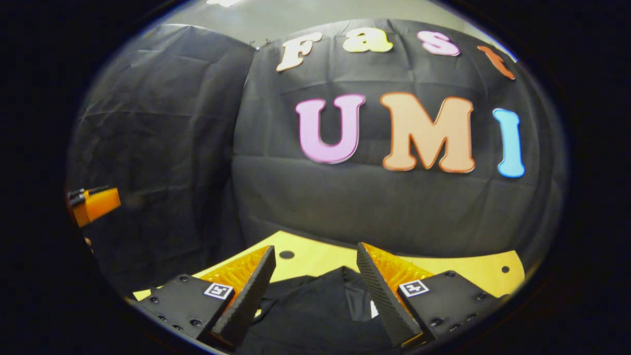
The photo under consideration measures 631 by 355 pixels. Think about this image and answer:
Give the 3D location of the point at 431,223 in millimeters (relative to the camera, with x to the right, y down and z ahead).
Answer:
(413, 176, 489)

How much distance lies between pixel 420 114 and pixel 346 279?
2.077 ft

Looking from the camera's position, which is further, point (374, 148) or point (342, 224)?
point (342, 224)

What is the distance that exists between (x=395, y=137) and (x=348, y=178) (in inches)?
9.44

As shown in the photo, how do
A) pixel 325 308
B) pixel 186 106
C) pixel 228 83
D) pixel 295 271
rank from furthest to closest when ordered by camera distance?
pixel 228 83 → pixel 186 106 → pixel 295 271 → pixel 325 308

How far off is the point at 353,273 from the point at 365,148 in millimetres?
464

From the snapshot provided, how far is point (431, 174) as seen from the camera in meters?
0.487

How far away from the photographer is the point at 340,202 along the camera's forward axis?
2.109 feet

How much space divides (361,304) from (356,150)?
0.543 m

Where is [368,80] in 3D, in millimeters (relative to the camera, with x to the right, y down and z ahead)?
(206, -435, 552)

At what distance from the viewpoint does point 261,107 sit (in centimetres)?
79.4

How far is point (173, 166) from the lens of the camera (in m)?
0.612

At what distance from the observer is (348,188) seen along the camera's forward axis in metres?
0.626

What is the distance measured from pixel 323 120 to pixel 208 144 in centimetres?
59.2

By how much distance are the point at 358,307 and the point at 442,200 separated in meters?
0.466

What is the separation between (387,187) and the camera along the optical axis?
1.842 feet

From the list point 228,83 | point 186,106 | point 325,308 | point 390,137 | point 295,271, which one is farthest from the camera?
point 228,83

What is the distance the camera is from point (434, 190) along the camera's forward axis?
48.3 centimetres

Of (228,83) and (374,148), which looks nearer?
(374,148)

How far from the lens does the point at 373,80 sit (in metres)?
0.543

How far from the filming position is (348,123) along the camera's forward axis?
608 millimetres

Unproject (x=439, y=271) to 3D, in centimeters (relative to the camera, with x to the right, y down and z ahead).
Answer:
(38.4, 31.4, 34.1)

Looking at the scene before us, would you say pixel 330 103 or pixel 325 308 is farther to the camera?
pixel 330 103
